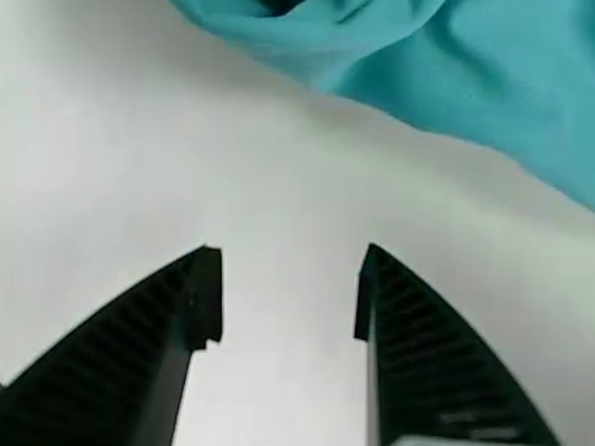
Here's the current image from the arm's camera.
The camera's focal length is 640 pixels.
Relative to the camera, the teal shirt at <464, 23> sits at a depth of 14 cm.
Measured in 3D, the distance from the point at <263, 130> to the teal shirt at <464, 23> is 8 cm.
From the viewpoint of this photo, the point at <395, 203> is 19 cm away.
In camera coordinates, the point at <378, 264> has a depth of 13 cm.
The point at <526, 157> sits 15 cm from the camera.
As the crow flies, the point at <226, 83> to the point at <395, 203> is 6 cm.
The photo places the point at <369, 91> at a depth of 16 cm.
